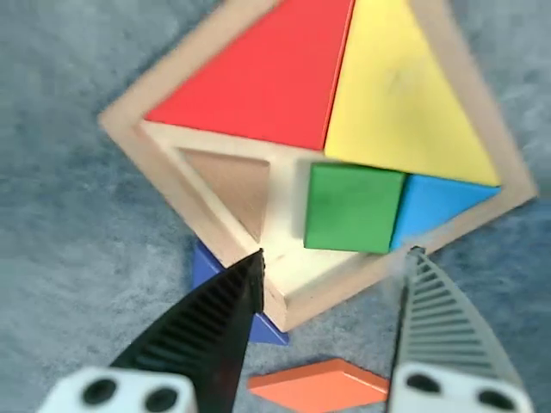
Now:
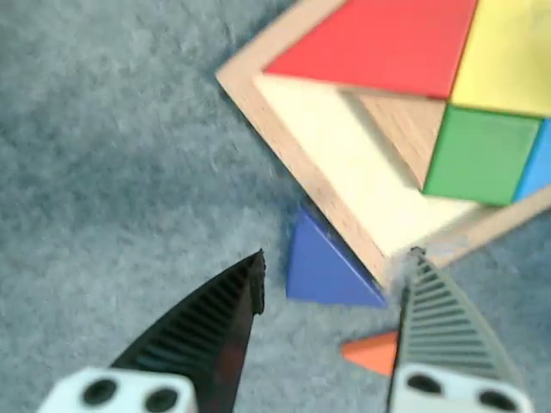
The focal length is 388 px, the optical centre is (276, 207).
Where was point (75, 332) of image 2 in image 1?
out of view
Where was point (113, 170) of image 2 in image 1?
[18, 206]
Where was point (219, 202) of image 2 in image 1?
[123, 238]
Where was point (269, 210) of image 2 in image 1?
[172, 248]
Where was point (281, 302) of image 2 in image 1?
hidden
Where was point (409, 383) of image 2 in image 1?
on the gripper
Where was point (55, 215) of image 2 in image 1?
out of view
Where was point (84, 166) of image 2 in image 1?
out of view
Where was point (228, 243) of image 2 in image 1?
[134, 278]
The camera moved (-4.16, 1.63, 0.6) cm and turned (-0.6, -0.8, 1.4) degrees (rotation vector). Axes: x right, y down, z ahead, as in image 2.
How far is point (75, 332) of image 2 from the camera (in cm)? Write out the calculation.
Match in image 1: out of view, so can't triangulate
Estimated depth ≈ 20.4 cm
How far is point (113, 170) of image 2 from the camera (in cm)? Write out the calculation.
Match in image 1: (18, 206)
Lens distortion: small
Corrected for the turn = (18, 206) rotated by (0.6, 0.8, -1.4) degrees = (26, 208)
Shift in x = 26 - 113 = -87 px
Pixels from centre = 26 - 276 = -250 px
Depth = (focal length * move right - pixels from centre * move ahead) / shift = (388 * (-4.16) - (-250) * 0.6) / (-87) = (-1614.08 - (-150)) / (-87) = -1464.08 / (-87) = 16.8 cm
